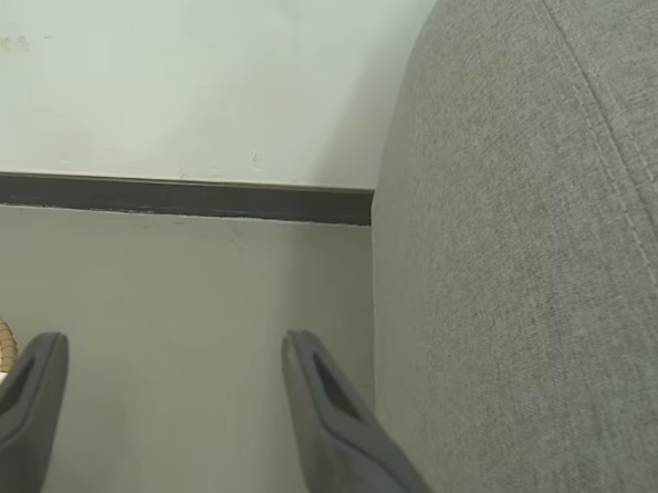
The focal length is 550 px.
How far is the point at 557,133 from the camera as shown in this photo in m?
0.21

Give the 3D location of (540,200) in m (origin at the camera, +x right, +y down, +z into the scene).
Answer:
(0.067, -0.014, 0.202)

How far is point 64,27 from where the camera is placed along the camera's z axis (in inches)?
18.99

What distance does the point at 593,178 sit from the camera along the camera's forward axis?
0.19m

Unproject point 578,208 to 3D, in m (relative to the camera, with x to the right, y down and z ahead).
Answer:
(0.073, -0.010, 0.187)

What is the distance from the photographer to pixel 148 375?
47.1cm

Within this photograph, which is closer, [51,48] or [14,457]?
[14,457]

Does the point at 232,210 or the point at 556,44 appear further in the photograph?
the point at 232,210

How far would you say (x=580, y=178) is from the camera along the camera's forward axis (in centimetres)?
19.3

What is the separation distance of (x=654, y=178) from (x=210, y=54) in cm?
40.8

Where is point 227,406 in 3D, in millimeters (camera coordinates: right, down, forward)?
(-86, 139, 456)

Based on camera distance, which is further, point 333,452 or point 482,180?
point 482,180

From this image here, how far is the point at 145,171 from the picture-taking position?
23.24 inches

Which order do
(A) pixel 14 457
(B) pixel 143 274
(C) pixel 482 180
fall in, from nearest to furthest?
1. (A) pixel 14 457
2. (C) pixel 482 180
3. (B) pixel 143 274

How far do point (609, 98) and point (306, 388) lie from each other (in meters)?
0.16

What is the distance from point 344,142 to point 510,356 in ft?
1.31

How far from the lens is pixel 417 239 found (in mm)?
300

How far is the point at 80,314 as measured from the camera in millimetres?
512

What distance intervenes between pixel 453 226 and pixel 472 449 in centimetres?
10.0

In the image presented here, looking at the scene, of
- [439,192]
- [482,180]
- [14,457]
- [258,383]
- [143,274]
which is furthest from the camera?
[143,274]

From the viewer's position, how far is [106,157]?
1.894 ft

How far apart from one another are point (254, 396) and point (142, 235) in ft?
0.80

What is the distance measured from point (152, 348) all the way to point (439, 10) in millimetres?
349
